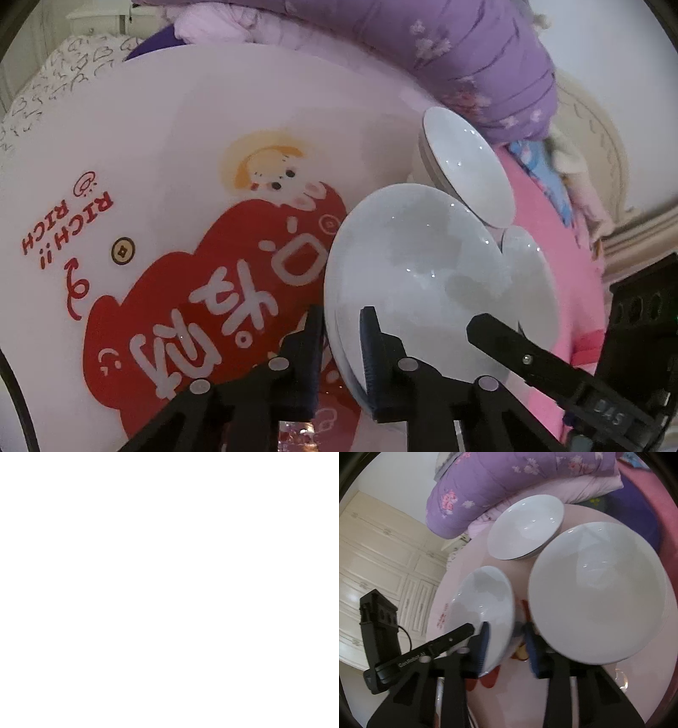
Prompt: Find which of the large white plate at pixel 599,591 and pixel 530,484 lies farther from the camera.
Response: pixel 530,484

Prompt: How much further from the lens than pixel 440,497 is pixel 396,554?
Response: 83.3cm

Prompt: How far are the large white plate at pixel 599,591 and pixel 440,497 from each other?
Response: 68.0cm

